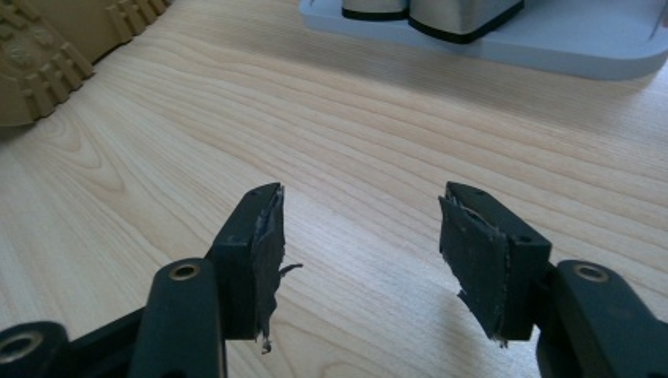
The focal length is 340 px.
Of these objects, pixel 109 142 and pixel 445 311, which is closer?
pixel 445 311

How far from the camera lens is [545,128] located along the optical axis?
0.16m

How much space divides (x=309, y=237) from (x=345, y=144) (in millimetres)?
59

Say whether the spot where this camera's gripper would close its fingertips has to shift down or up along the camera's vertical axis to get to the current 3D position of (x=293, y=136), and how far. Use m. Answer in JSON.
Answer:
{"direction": "up", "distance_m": 0.040}

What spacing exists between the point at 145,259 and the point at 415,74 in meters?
0.19

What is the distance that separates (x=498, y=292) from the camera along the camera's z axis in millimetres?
75

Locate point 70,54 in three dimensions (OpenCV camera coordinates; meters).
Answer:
(-0.236, -0.122, 0.305)

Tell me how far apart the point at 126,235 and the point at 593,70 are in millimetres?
263

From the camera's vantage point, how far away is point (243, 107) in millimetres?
234

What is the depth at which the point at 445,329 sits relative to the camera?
0.12 metres

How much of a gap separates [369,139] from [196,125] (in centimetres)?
12.5

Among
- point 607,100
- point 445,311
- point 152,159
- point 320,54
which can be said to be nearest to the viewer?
point 445,311

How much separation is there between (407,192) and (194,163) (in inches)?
5.23

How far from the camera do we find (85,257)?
18.9 centimetres

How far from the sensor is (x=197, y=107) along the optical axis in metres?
0.25

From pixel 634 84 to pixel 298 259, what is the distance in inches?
7.22

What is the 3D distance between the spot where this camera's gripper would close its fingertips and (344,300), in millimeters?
46

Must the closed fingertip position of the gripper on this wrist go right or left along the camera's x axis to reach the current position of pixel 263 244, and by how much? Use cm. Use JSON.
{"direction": "left", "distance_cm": 2.5}

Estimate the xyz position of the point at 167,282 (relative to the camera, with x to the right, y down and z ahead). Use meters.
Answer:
(-0.031, 0.017, 0.064)

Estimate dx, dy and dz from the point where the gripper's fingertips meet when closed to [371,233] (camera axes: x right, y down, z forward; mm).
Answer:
(8, 12, 42)

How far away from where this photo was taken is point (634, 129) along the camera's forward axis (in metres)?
0.15

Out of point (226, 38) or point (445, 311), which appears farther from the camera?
point (226, 38)

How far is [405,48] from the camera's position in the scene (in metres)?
0.23

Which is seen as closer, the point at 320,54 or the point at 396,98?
the point at 396,98

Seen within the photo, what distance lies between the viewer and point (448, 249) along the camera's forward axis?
99mm

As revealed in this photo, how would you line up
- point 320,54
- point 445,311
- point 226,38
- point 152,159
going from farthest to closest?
point 226,38
point 320,54
point 152,159
point 445,311

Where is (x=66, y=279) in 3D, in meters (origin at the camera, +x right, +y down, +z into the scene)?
(-0.143, 0.049, 0.183)
